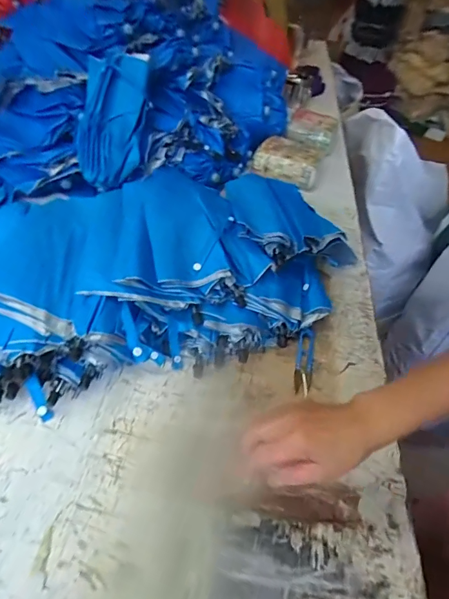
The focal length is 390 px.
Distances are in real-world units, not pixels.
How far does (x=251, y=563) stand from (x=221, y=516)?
57mm

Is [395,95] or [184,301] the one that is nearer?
[184,301]

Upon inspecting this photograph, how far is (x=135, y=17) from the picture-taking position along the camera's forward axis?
86.8cm

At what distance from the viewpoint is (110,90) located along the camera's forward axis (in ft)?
2.648

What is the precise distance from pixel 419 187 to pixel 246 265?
823 mm

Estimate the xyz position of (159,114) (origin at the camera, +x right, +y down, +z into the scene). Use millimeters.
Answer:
(-144, -409, 858)

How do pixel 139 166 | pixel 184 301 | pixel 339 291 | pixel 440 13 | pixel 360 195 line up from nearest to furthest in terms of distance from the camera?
1. pixel 184 301
2. pixel 339 291
3. pixel 139 166
4. pixel 360 195
5. pixel 440 13

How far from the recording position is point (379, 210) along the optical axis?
1.139 m

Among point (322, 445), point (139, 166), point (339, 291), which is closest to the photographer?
point (322, 445)

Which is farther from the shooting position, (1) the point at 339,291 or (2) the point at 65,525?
(1) the point at 339,291

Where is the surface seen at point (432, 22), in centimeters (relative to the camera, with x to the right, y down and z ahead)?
(114.4, -152.0, 213.1)

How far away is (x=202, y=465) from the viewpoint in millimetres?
496

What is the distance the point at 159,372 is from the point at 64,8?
90.8 centimetres

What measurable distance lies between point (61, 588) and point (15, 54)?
979mm

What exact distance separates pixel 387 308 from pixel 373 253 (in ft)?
0.769

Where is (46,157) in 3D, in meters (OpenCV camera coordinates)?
(-0.375, -0.299, 0.817)

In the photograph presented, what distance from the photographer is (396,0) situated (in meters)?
2.222

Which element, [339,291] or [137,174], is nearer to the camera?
[339,291]

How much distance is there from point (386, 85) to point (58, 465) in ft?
8.472

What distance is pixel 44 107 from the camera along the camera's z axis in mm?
816

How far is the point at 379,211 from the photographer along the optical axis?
1.140m

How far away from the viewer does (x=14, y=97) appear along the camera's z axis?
2.779 feet

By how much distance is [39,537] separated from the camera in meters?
0.435
